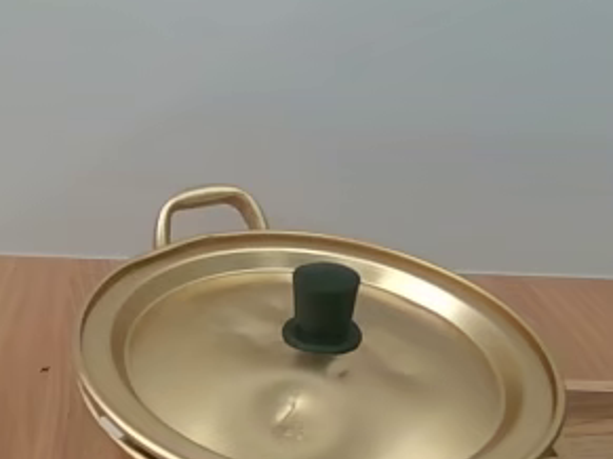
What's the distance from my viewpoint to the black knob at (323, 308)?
I'd say 276mm.
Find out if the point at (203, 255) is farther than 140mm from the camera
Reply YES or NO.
YES
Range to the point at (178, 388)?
Its depth is about 264mm.
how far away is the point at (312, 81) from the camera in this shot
I'd estimate 459mm.
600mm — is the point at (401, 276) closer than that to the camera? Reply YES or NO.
YES
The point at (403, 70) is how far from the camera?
It's about 463mm away.
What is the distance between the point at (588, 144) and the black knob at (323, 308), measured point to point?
Somewhere around 283mm.
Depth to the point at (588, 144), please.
Roughly 499mm.
